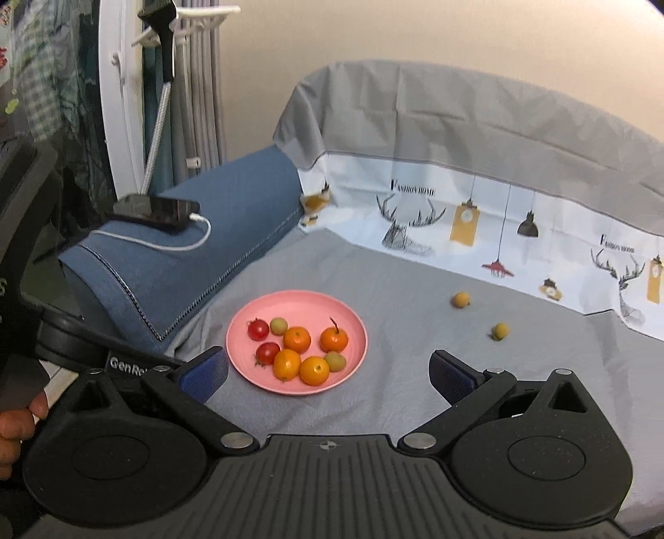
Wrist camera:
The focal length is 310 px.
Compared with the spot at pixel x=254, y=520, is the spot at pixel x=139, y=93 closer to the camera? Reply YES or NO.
NO

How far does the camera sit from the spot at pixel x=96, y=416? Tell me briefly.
Maybe 5.3 centimetres.

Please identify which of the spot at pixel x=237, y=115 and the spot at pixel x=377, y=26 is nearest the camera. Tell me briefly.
Should be the spot at pixel x=377, y=26.

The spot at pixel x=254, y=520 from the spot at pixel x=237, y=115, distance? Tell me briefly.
That's roughly 123.9 centimetres.

